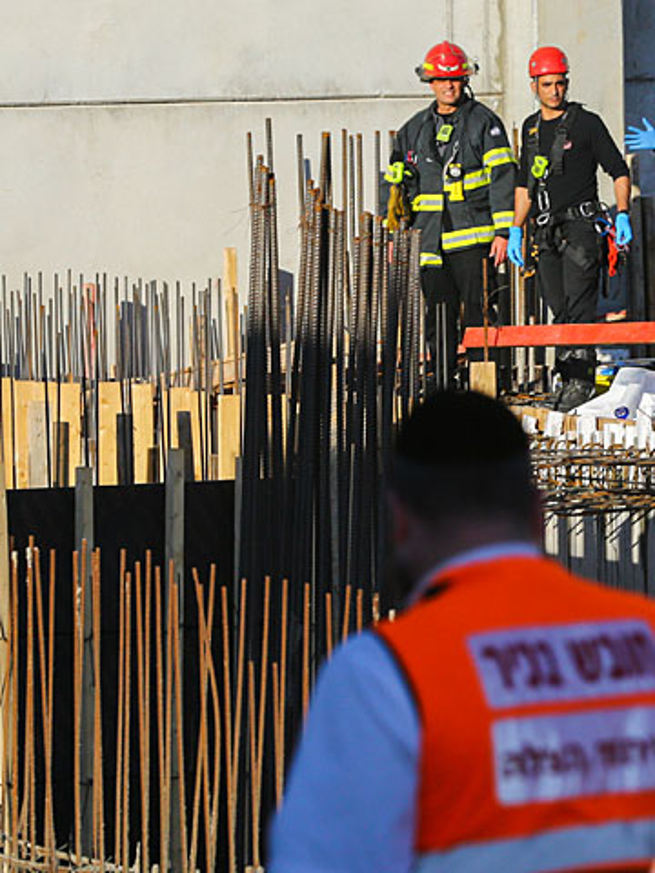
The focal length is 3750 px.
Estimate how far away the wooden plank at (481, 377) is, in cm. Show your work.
Edges: (488, 360), (488, 396)
Real span ≈ 16.1 cm
Span in the image = 396 − 360 = 36 px
Distance = focal length × real span / span in the image = 3750 × 16.1 / 36 = 1677.1 cm
